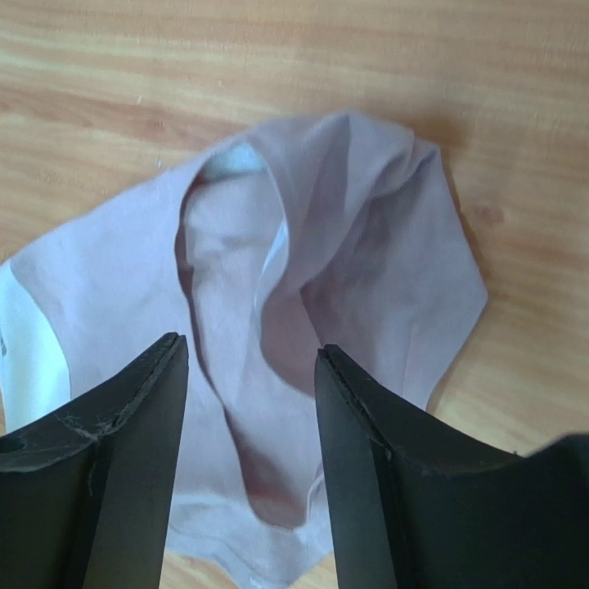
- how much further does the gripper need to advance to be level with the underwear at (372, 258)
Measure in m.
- roughly 0.043 m
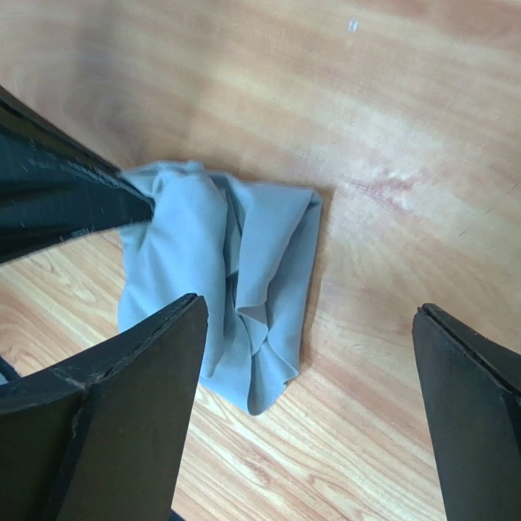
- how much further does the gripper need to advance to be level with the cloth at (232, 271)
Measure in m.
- roughly 0.039 m
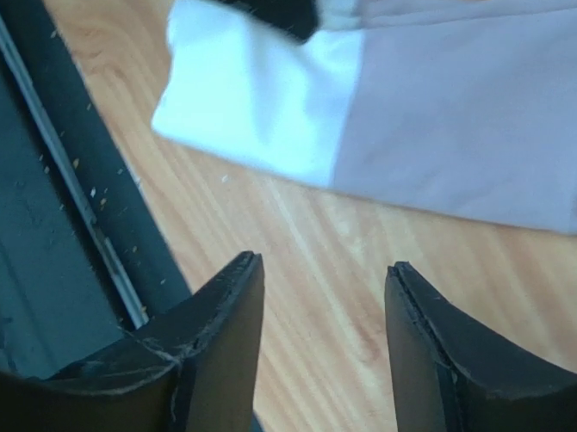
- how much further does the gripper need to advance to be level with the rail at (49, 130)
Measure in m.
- roughly 0.120 m
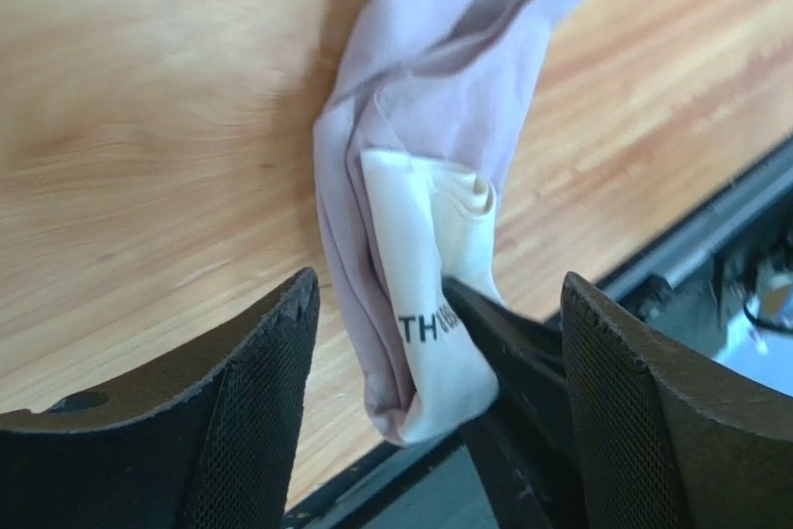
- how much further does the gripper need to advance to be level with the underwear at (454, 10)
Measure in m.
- roughly 0.102 m
